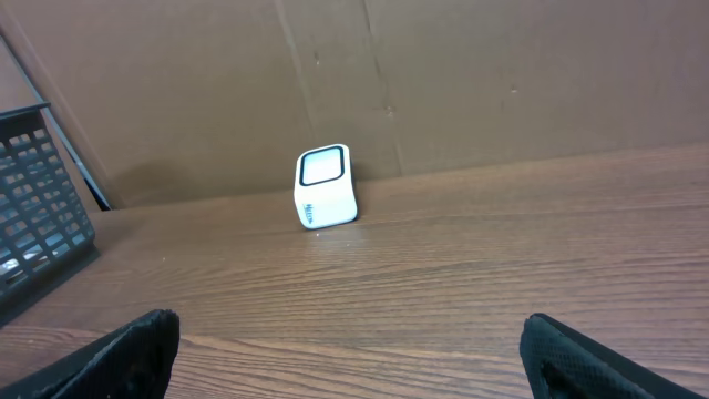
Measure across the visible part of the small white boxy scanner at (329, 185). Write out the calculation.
True size ≈ 8.7 cm
Endpoints: (295, 191), (352, 182)
Size in the image = √((352 − 295)² + (191 − 182)²) = 58 px
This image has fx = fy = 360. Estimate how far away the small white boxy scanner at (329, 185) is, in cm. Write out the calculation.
Distance = focal length × true size ÷ size in the image = 360 × 8.7 ÷ 58 = 54.0 cm
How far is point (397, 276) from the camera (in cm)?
40.6
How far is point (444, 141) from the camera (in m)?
0.604
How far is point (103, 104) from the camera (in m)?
0.801
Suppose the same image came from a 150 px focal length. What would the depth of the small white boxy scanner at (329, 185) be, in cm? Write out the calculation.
Distance = focal length × true size ÷ size in the image = 150 × 8.7 ÷ 58 = 22.5 cm
